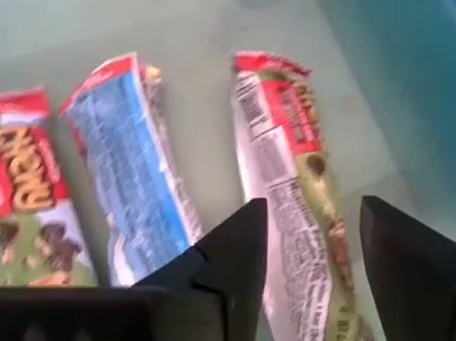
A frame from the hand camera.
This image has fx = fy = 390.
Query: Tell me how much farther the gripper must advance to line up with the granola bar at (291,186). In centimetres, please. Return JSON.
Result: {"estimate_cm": 2.1}
